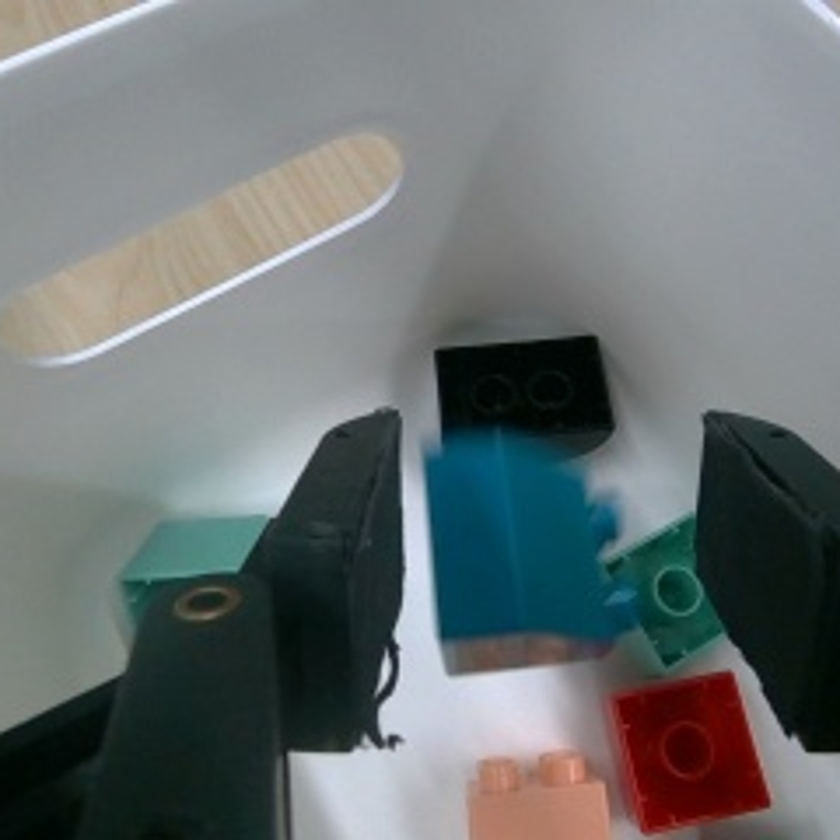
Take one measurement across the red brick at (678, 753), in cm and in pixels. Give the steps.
Physical span ≈ 3.2 cm
Edges: (622, 768), (751, 735)
Apparent span = √((751 - 622)² + (768 - 735)²) = 133 px
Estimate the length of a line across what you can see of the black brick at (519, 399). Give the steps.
Physical span ≈ 4.6 cm
Edges: (442, 406), (606, 392)
Apparent span = √((606 - 442)² + (406 - 392)²) = 165 px
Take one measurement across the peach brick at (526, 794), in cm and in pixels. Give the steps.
Physical span ≈ 3.2 cm
Edges: (467, 794), (607, 794)
Apparent span = 607 - 467 = 140 px
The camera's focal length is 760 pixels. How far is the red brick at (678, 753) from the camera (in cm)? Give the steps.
Distance from the camera = focal length × physical span / apparent span = 760 × 3.2 / 133 = 18.3 cm
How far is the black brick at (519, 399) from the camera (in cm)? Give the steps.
Distance from the camera = focal length × physical span / apparent span = 760 × 4.6 / 165 = 21.2 cm
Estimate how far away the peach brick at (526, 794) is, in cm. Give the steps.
Distance from the camera = focal length × physical span / apparent span = 760 × 3.2 / 140 = 17.4 cm
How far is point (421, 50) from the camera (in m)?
0.132
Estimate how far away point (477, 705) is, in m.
0.207
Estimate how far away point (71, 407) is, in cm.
16.0
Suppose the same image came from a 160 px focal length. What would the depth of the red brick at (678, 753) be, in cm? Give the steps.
Distance from the camera = focal length × physical span / apparent span = 160 × 3.2 / 133 = 3.8 cm
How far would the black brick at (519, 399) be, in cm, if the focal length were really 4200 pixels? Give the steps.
Distance from the camera = focal length × physical span / apparent span = 4200 × 4.6 / 165 = 117.1 cm
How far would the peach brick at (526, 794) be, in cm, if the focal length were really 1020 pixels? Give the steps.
Distance from the camera = focal length × physical span / apparent span = 1020 × 3.2 / 140 = 23.3 cm
